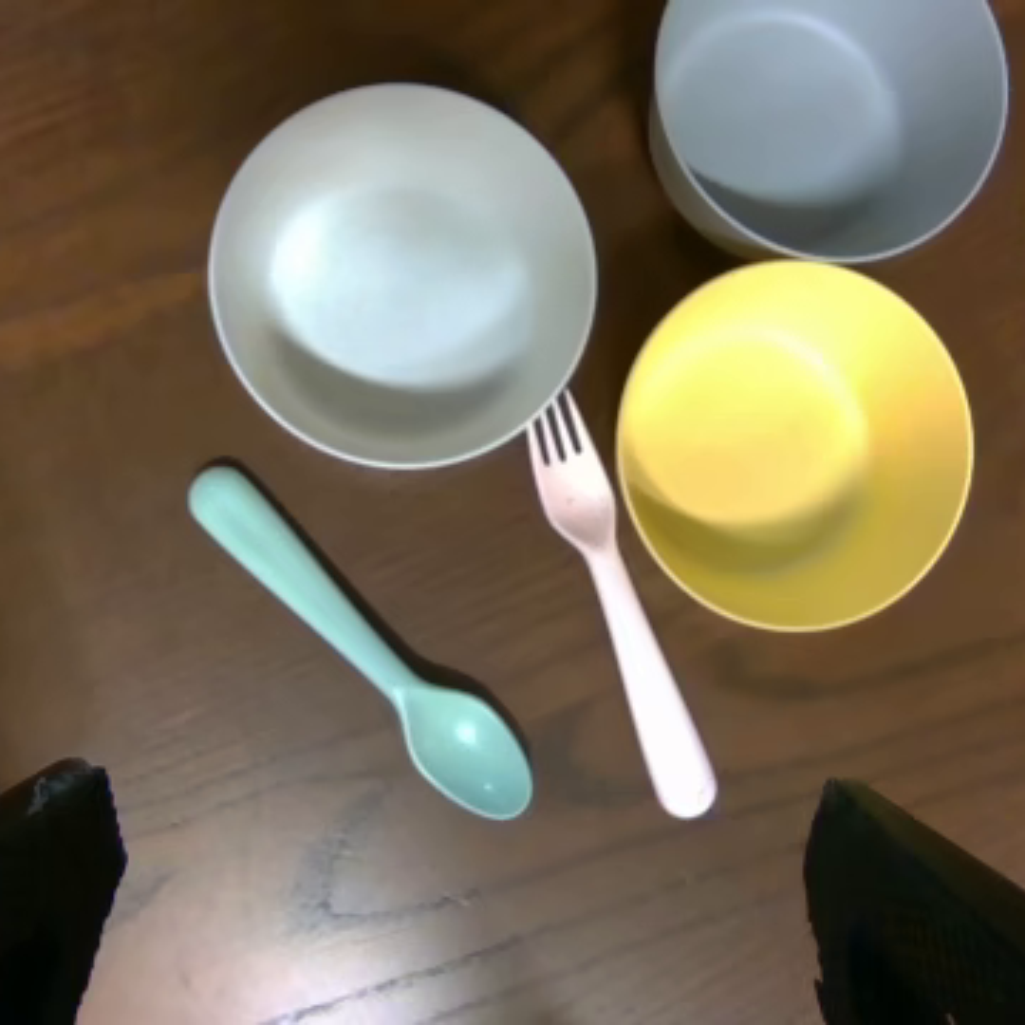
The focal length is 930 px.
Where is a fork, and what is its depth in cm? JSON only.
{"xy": [562, 454], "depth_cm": 33.3}
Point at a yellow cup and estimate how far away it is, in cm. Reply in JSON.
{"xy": [795, 411], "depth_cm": 33.8}
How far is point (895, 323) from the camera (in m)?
0.305
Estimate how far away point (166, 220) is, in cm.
32.6
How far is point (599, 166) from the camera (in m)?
0.338
